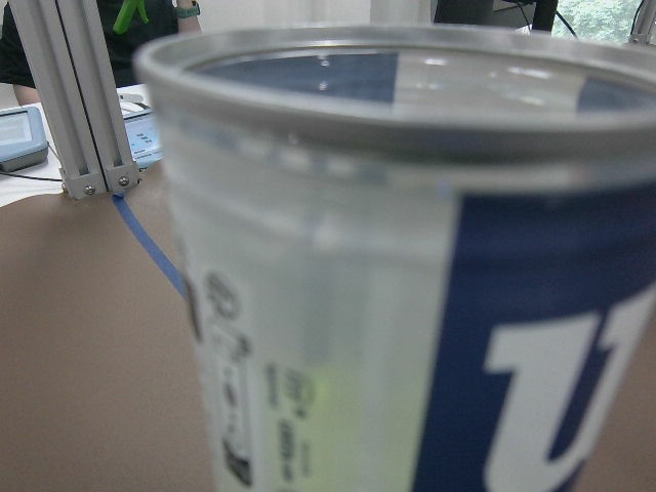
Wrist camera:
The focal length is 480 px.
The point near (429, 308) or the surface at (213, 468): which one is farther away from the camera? The surface at (213, 468)
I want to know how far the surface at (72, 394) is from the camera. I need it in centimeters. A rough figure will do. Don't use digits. Twenty-eight centimetres
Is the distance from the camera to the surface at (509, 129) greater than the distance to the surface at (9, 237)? No
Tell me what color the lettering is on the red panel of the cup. The panel is navy blue, with white lettering.
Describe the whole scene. A translucent plastic cup with a navy panel and white lettering fills much of the view, slightly out of focus. It is in front of a brown surface with a strip of blue tape and a metal post. Behind are a person in dark clothing, a white table with a blue-gray device, and a window showing greenery.
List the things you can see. A plastic cup, a brown surface, blue tape, a metal post, a blue-gray device, a white table, a partly visible person and a window are in view.
